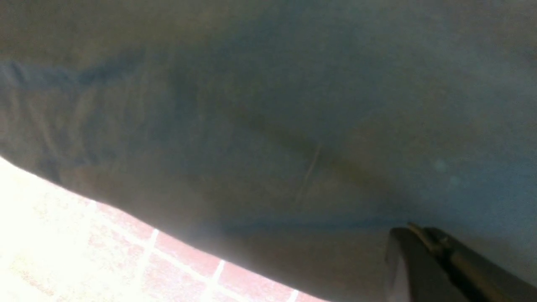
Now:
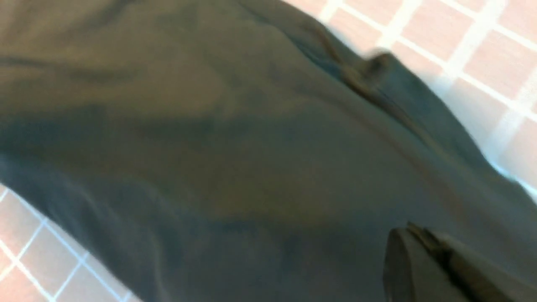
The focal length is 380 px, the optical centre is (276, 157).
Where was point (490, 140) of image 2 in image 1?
out of view
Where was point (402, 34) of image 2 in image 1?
out of view
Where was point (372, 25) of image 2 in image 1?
out of view
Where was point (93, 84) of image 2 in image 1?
out of view
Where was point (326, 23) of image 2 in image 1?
out of view
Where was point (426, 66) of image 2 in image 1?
out of view
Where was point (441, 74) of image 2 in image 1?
out of view
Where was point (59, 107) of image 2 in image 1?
out of view
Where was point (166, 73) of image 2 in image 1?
out of view
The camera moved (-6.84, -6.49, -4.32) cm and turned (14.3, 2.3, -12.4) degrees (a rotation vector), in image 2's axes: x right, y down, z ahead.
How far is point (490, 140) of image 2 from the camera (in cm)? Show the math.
Match in image 1: out of view, so can't triangulate
Estimated depth ≈ 24.4 cm
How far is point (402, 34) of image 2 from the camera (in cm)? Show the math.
Match in image 1: out of view, so can't triangulate
Estimated depth ≈ 26.4 cm
